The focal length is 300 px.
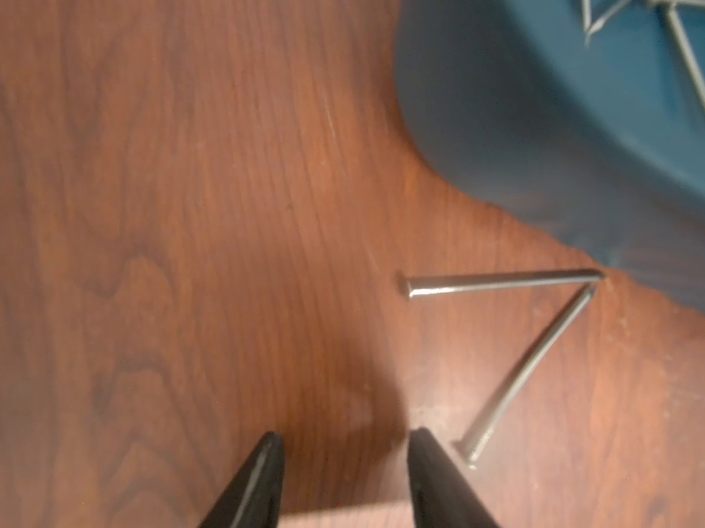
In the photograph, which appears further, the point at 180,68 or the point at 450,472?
the point at 180,68

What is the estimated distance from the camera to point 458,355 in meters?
0.106

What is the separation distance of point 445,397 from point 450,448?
0.018 meters

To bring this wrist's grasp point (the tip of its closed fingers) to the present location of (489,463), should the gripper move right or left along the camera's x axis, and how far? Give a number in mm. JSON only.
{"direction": "right", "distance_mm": 51}

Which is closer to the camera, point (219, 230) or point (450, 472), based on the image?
point (450, 472)

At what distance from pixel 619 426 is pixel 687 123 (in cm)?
10.8

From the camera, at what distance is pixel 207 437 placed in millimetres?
98

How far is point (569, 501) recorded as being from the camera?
11.3cm

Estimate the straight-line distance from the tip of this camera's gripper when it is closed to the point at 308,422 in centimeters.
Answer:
1.6

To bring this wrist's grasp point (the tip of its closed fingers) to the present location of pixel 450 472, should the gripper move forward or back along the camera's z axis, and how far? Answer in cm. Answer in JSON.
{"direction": "back", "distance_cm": 2.2}

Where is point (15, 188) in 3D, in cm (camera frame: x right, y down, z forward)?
(-10.5, -2.2, 9.1)

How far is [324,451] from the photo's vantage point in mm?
102

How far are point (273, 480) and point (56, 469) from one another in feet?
0.248

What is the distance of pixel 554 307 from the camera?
110 millimetres

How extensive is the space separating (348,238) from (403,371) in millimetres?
48

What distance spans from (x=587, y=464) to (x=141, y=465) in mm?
161

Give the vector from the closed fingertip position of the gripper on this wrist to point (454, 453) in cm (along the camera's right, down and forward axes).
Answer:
(3.8, 1.3, 1.3)

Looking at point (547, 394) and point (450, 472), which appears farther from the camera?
point (547, 394)

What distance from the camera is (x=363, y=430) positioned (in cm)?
10.4

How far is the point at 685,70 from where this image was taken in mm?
108

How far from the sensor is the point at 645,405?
115 mm

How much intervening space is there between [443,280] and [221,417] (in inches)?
3.45

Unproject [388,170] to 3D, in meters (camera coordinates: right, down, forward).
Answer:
(0.012, -0.030, 0.103)

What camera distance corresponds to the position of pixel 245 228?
0.323 feet

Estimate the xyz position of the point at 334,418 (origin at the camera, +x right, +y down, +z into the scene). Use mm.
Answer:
(-6, 51, 102)
